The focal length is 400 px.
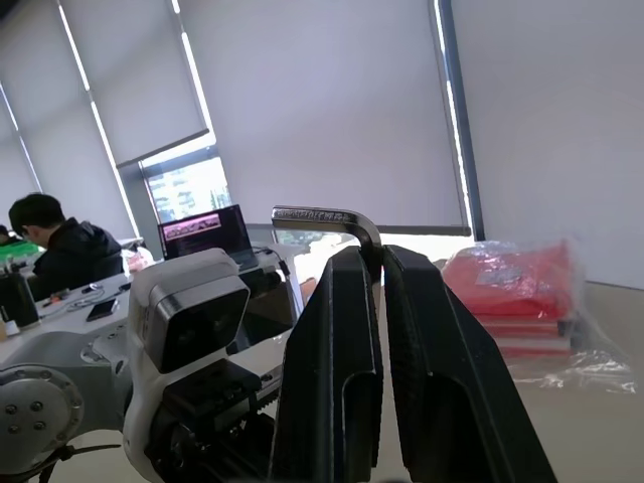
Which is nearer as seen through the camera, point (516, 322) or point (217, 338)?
point (217, 338)

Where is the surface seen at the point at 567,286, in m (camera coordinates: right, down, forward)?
(0.309, 0.055, 0.492)

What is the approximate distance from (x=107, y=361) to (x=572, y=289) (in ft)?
1.679

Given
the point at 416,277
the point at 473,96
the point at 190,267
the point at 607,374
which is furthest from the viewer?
the point at 473,96

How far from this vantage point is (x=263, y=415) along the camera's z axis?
184 millimetres

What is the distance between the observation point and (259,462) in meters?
0.158

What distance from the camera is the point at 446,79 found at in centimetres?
88.8

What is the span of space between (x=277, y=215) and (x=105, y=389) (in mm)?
185

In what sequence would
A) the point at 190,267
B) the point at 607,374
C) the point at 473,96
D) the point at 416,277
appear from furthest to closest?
the point at 473,96 > the point at 607,374 > the point at 190,267 > the point at 416,277

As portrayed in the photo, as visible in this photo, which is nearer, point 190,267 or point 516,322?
point 190,267

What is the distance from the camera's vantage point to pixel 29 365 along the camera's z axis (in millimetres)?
222

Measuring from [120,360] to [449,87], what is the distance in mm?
884

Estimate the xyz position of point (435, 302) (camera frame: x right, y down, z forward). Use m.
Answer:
(0.021, 0.011, 0.071)

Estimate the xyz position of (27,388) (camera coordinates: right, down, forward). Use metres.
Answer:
(-0.158, 0.080, 0.216)

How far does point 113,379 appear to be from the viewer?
0.724 feet

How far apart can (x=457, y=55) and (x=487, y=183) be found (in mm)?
288

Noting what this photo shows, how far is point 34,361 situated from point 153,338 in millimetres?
118

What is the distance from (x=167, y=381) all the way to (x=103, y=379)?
0.072 metres

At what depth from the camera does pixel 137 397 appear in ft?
0.574

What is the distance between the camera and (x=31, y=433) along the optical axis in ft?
0.725

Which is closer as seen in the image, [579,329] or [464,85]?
[579,329]

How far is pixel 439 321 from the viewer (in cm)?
6.7

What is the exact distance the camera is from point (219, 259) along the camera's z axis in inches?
6.88
